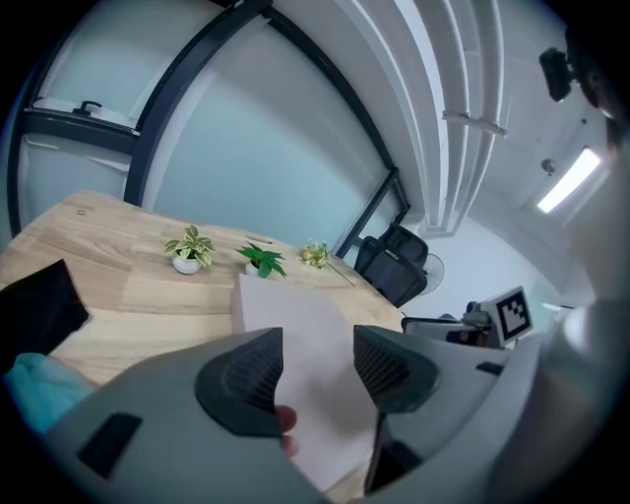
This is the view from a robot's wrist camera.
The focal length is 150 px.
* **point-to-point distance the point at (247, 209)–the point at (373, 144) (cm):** 115.0
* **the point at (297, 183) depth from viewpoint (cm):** 92.6
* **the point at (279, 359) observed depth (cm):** 8.8
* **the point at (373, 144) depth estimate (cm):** 105.9
